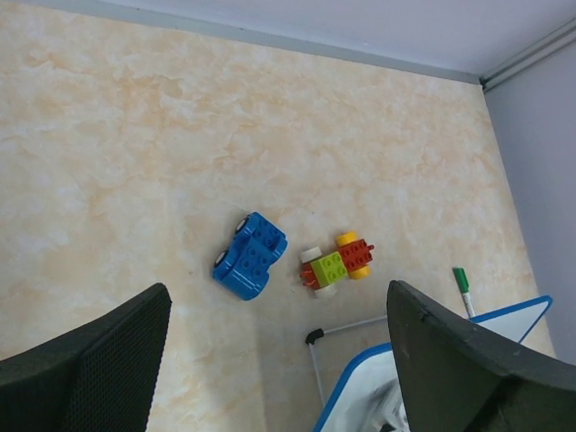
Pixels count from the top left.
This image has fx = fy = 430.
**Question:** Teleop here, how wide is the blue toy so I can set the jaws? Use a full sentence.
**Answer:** From the image, the width of the blue toy is estimated at 5.0 centimeters.

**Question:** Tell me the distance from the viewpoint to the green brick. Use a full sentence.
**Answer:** The green brick sits 50.2 centimeters from the camera.

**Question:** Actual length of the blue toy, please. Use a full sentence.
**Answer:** Measured end to end, the blue toy is approximately 9.2 centimeters.

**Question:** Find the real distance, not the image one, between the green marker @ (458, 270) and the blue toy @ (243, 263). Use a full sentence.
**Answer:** The direct distance between the green marker @ (458, 270) and the blue toy @ (243, 263) works out to 39.1 centimeters.

